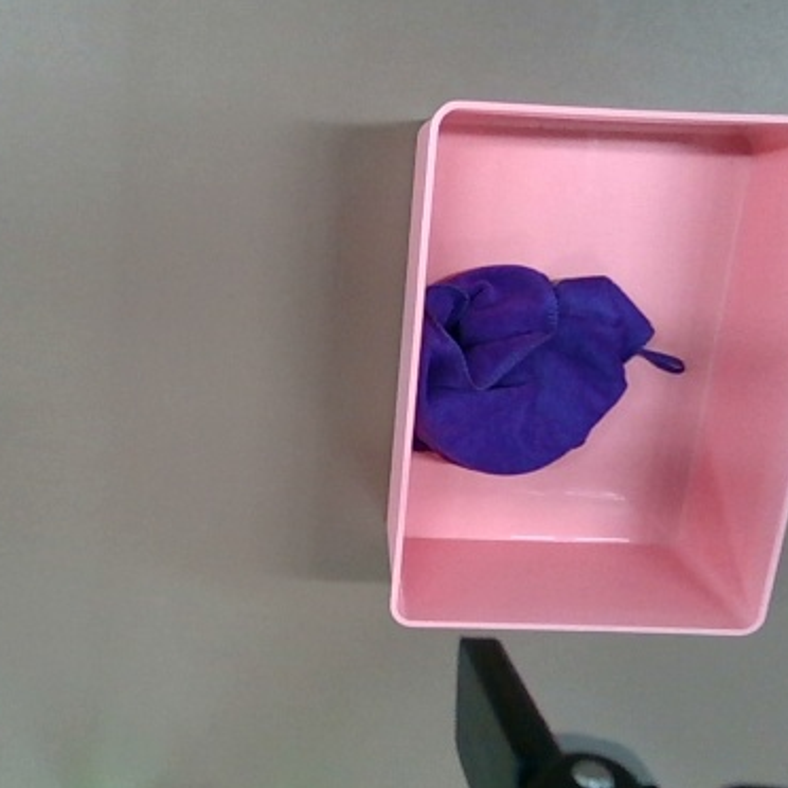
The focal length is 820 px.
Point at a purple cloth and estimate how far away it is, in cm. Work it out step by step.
Location: (524, 352)
Edges: (544, 464), (558, 283)
Size in the image = √((558 − 544)² + (464 − 283)²) = 182 px
True size ≈ 12.0 cm
Depth = focal length × true size / size in the image = 820 × 12.0 / 182 = 54.1 cm
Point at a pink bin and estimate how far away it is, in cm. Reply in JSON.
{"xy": [719, 215], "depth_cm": 54.8}
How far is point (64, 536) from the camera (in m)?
0.615
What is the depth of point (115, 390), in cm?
58.2
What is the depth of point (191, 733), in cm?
66.4
